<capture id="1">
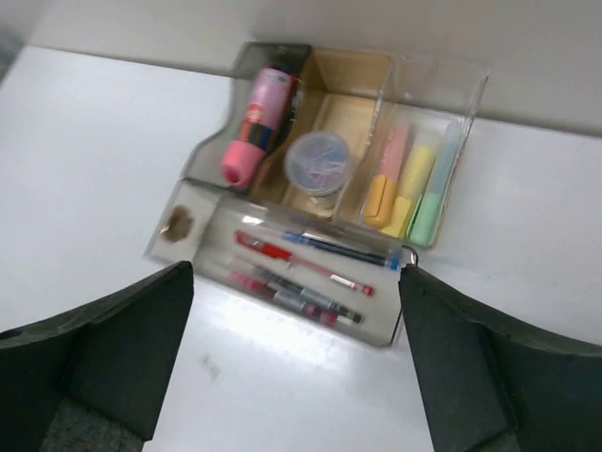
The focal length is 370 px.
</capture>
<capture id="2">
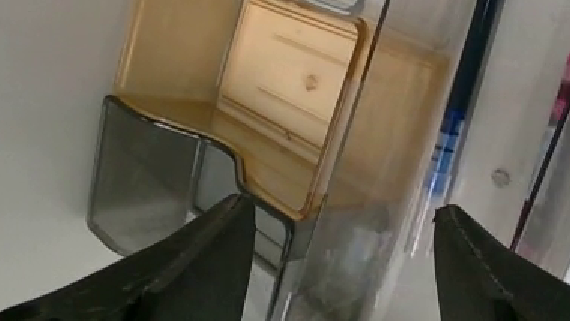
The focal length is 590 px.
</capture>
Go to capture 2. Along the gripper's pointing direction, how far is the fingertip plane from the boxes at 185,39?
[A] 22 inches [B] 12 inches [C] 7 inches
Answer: C
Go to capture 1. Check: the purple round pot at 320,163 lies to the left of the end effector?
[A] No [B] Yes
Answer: A
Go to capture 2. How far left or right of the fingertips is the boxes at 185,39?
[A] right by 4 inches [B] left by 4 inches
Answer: B
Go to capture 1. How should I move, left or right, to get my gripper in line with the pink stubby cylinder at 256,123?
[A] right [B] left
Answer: B
